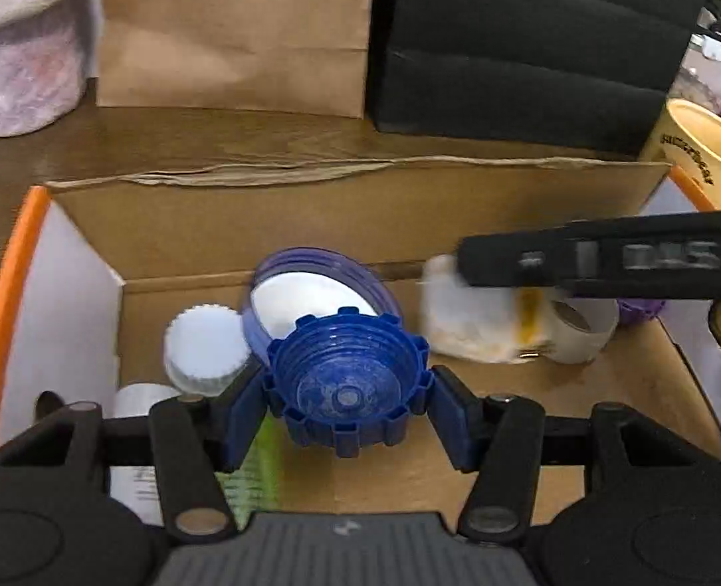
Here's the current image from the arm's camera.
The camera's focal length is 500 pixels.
Input: From this vantage point, how far off is the point at (202,32)?
Output: Measured from the camera, the point at (202,32) is 0.302 m away.
Input: Seen from the camera, which is farther off, the point at (68,146) or the point at (389,215)?
Output: Comparing the point at (68,146) with the point at (389,215), the object at greater depth is the point at (68,146).
Input: Guess how far the point at (697,66) is from the lens.
Output: The image puts the point at (697,66) at a depth of 0.330 m.
Input: Quick one: the point at (647,284) or the point at (82,184), which is farther out from the camera?
Output: Comparing how far the point at (82,184) and the point at (647,284) are from the camera, the farther is the point at (82,184).
Input: Less than 0.14 m between the lens and the point at (279,47)?
Output: no
Input: In the actual world, the point at (68,146) is how far from the point at (82,184)?
Output: In the real scene, the point at (68,146) and the point at (82,184) are separated by 0.167 m, point to point.
Input: How far off is the point at (647,284) from the point at (697,66)?
Output: Measured in 3D, the distance from the point at (697,66) to the point at (647,284) is 0.365 m.
